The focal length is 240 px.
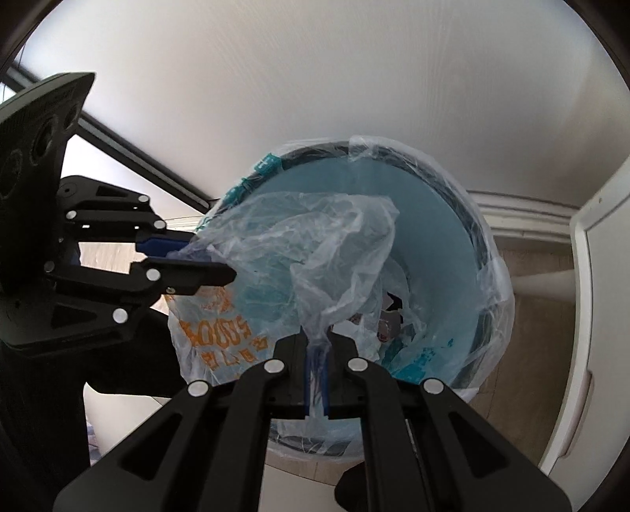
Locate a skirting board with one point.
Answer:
[524,217]

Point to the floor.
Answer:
(532, 268)

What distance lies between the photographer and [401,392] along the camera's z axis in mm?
71

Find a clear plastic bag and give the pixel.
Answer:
[307,236]

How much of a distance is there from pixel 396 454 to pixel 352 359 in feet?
0.14

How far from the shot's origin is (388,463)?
0.04 metres

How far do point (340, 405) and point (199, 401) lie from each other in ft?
0.14

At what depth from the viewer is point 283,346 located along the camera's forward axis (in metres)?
0.09

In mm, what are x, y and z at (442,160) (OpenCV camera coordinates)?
(160, -131, 259)

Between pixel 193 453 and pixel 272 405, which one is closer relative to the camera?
pixel 193 453

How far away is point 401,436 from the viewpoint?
0.151 feet

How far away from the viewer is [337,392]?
0.234ft

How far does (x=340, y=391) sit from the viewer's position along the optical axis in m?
0.07

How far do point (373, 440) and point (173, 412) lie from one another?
5.6 centimetres

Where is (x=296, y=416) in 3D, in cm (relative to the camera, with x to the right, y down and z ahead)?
(-0.7, 5.0, 6.8)

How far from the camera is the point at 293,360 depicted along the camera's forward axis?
8.6 cm

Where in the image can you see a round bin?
(465, 221)

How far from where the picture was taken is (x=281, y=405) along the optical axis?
0.07 metres

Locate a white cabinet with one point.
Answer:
(603,276)
